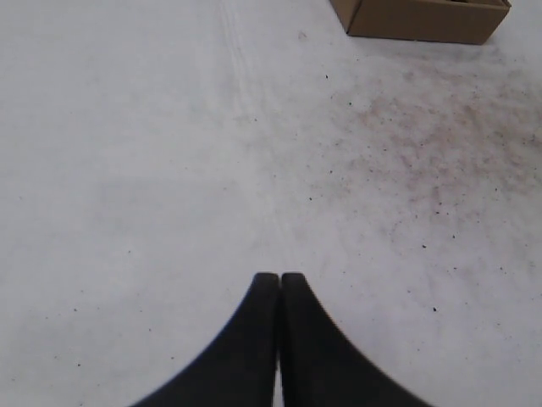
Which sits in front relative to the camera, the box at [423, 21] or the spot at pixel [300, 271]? The spot at pixel [300, 271]
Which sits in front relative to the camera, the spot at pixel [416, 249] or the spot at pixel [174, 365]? The spot at pixel [174, 365]
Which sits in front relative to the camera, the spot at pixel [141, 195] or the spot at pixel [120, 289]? The spot at pixel [120, 289]
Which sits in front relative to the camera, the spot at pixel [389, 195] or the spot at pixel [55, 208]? The spot at pixel [55, 208]
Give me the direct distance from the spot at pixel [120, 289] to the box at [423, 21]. About 0.338m
